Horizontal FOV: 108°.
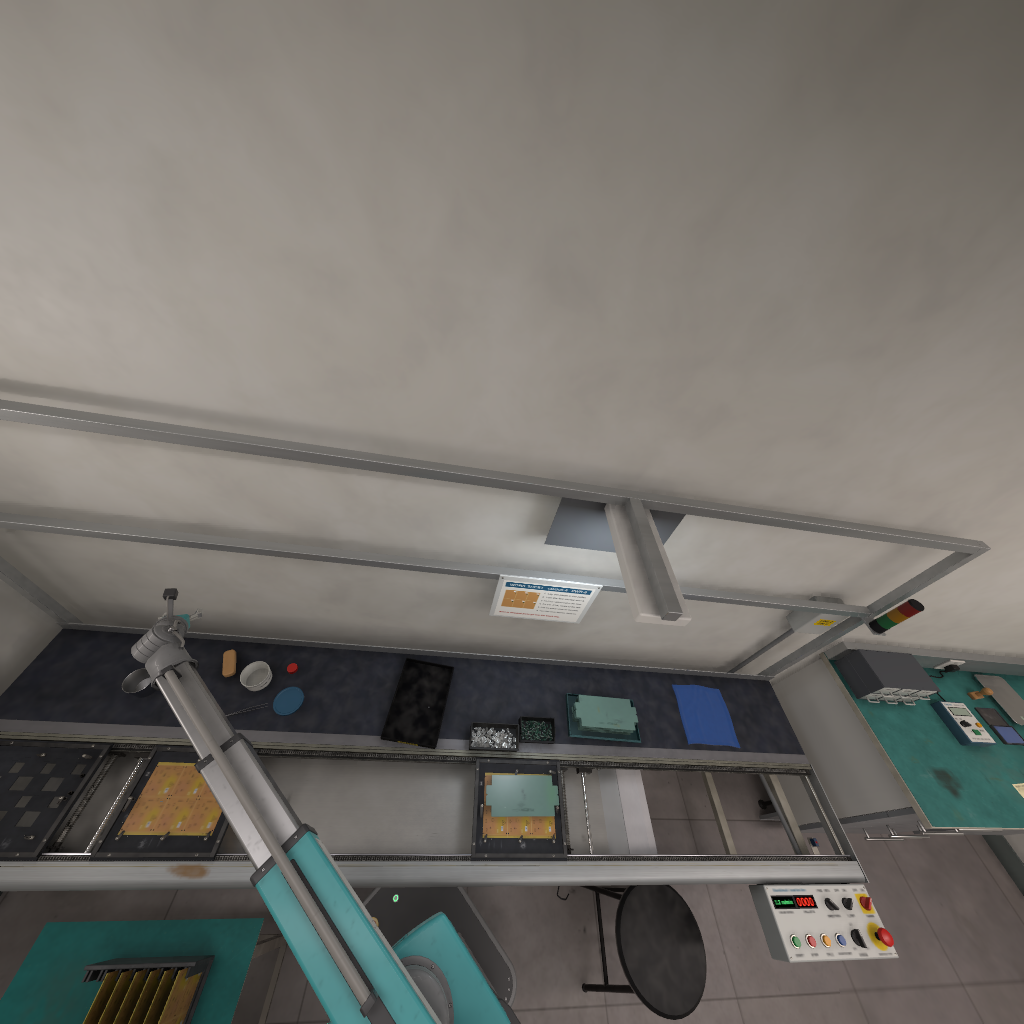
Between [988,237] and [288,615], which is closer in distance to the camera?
[988,237]

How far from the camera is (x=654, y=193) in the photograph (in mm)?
582

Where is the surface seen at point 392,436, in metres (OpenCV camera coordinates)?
(-0.288, -0.182, 0.891)

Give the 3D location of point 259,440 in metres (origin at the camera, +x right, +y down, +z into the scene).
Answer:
(-0.549, -0.155, 0.804)

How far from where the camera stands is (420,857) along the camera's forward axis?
109.6cm

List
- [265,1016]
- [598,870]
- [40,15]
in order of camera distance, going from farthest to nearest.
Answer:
[265,1016] > [598,870] > [40,15]

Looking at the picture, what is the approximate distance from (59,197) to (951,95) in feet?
4.340

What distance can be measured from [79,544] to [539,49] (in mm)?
1703

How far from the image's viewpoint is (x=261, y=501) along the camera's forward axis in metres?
1.038

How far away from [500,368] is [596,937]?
2.281 metres

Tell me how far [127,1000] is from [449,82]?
1897 millimetres

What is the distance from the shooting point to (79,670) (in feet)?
4.104

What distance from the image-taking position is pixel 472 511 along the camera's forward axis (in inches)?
42.16

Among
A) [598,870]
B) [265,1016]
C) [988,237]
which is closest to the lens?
[988,237]

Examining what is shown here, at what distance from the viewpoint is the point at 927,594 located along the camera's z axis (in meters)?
1.396

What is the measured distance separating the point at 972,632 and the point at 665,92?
2.378m

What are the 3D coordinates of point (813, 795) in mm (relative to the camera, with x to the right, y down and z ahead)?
(1171, 1101, 1435)

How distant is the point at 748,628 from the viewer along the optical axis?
1.572 meters

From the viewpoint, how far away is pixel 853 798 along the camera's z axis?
61.57 inches

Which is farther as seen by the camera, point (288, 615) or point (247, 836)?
point (288, 615)

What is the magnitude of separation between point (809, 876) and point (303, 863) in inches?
62.68

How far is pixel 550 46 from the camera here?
479 mm

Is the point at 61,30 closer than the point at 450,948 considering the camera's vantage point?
Yes
